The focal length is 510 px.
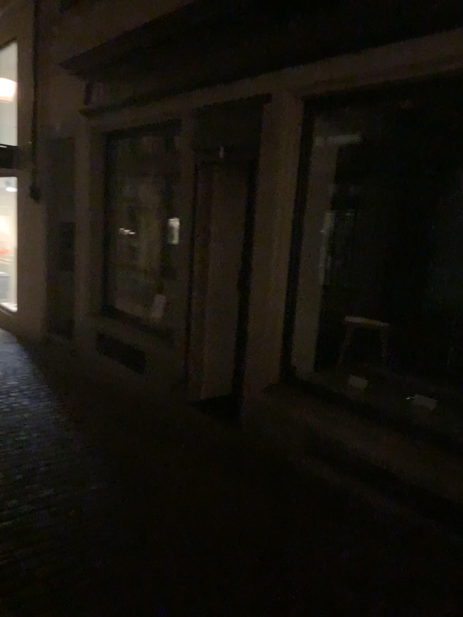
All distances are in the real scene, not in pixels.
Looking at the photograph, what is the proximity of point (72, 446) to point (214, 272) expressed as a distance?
6.14ft

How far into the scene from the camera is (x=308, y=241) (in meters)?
3.78

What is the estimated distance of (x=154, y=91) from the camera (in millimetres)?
4688

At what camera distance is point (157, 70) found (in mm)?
4598

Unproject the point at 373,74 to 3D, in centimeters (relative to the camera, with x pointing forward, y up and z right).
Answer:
(290, 128, 81)

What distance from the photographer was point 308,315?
3.94 meters

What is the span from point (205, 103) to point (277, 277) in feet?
4.86

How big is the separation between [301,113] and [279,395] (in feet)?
6.41

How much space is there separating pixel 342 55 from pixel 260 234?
1243mm

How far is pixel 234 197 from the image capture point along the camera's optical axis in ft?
15.0

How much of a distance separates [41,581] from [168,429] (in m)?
1.85

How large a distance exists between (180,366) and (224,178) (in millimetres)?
1706

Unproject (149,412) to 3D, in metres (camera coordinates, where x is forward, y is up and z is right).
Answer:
(4.47, -0.96, -0.70)

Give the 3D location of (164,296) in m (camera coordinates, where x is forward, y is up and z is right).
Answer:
(4.77, 0.05, -0.62)

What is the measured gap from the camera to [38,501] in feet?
9.73

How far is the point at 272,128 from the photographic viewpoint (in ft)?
11.6

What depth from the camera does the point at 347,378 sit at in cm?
391

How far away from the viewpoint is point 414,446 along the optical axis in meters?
2.87
